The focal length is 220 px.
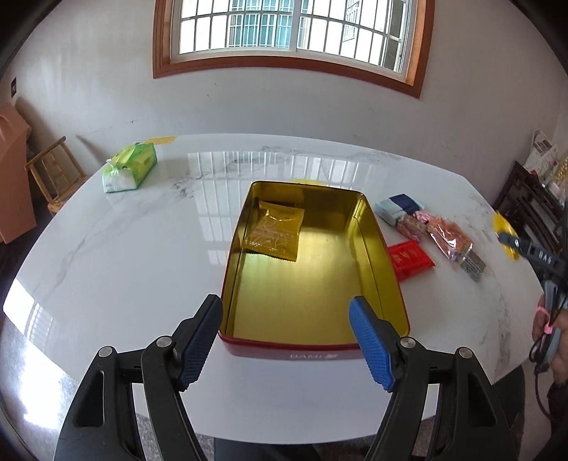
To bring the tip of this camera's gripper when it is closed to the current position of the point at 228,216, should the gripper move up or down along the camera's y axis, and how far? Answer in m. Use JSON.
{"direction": "up", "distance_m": 0.071}

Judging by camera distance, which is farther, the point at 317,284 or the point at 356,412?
the point at 317,284

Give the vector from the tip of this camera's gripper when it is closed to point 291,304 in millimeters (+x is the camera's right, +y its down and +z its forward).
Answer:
(8, 37, 106)

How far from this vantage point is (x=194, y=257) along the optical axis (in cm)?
27.0

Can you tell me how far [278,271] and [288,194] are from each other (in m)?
0.128

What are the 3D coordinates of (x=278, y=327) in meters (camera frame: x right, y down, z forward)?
(-0.006, 0.091, 0.215)

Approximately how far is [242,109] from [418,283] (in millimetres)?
1144

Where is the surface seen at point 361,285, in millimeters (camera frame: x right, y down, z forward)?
(97, 57, 261)

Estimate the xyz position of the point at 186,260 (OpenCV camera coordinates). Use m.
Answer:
(-0.129, 0.027, 0.266)

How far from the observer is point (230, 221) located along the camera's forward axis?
1.069 feet

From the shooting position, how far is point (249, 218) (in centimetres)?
29.9

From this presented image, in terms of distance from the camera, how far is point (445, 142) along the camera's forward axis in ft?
3.615

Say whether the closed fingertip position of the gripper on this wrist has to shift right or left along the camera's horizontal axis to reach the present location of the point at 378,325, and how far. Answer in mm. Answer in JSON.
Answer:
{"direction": "right", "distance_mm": 42}

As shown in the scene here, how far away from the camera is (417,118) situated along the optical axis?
1.015 meters

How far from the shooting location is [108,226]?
29.4cm

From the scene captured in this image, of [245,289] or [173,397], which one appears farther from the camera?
[245,289]

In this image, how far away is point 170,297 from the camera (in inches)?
8.87

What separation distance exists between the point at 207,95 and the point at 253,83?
255 millimetres

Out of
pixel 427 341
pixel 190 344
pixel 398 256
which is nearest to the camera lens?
pixel 190 344

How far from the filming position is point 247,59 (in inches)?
32.03

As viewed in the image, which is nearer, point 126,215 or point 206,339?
point 206,339

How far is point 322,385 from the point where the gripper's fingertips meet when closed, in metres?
0.119

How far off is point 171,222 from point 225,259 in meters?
0.122

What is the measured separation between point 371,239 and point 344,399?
0.203 meters

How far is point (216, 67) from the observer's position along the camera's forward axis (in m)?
0.823

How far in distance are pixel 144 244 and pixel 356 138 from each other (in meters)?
1.232

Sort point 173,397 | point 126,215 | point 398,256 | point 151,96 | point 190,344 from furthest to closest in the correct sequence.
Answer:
point 151,96
point 126,215
point 398,256
point 190,344
point 173,397
